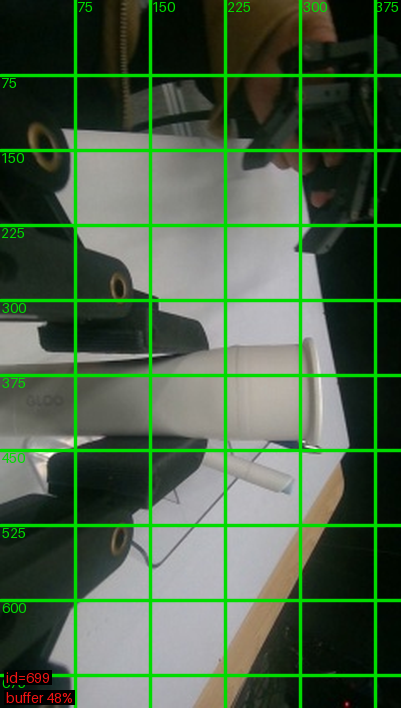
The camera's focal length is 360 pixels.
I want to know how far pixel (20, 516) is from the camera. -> 0.063 metres.
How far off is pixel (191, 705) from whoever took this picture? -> 0.338 metres.
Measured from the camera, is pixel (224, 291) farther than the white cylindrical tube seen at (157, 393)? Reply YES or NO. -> YES.
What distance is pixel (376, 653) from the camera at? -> 1.210 metres.
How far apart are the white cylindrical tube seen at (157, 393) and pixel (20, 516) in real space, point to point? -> 0.034 metres.
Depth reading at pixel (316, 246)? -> 0.272 metres.
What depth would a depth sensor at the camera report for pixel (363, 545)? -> 1.334 metres.
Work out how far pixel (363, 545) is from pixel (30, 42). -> 1.600 metres.
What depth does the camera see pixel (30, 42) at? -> 0.243 metres.
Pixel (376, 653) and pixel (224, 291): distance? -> 1.471 metres.
